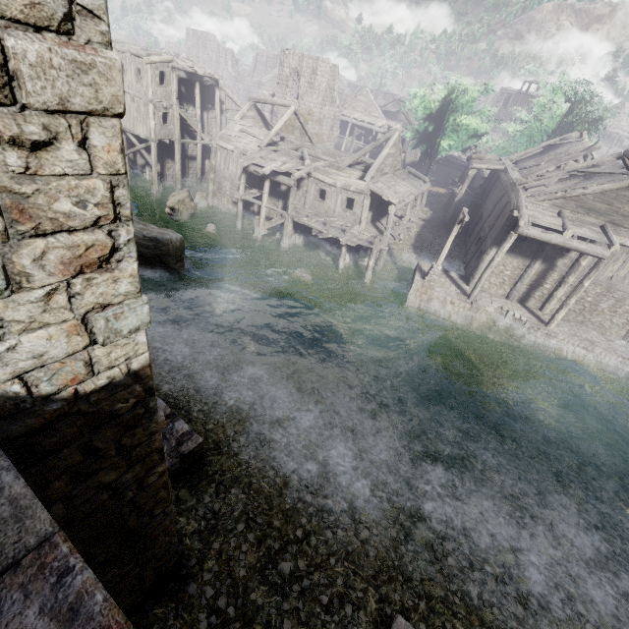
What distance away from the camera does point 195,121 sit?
103ft

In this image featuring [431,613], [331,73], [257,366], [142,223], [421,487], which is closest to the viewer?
[431,613]

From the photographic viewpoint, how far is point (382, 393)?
542 inches

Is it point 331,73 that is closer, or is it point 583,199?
point 583,199

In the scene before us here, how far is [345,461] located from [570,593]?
6.69 meters

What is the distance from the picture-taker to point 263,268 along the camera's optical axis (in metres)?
21.4

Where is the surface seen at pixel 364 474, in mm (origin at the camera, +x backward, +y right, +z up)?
(-10266, 1620, -5213)

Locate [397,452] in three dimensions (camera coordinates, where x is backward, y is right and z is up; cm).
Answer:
(-1134, 300, -498)

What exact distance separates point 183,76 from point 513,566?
36273 mm

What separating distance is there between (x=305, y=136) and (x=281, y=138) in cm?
790

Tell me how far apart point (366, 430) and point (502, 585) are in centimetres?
542

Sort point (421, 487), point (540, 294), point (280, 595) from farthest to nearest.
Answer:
point (540, 294) > point (421, 487) > point (280, 595)

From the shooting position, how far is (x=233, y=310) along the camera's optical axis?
1689cm

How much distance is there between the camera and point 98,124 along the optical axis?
1.82 m

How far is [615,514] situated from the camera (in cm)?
1095

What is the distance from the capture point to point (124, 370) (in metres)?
2.93

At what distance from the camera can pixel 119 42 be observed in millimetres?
28188

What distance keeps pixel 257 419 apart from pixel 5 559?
10.0 m

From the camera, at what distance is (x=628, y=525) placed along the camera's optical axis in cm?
1069

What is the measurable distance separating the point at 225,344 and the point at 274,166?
1372 cm

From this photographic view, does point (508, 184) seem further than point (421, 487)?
Yes

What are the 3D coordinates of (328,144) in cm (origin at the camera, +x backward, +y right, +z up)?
(-4053, 184, 2185)

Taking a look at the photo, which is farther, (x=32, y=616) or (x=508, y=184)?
(x=508, y=184)
